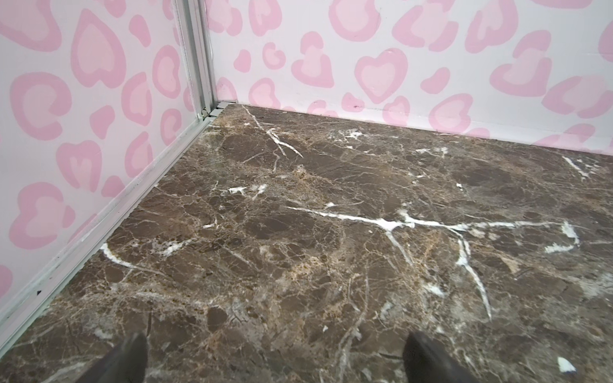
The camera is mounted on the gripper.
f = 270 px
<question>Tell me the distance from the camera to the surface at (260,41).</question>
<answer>~41.4 centimeters</answer>
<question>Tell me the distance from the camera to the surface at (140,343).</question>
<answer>~8.5 centimeters</answer>
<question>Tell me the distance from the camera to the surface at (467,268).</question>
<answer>~24.8 centimeters</answer>
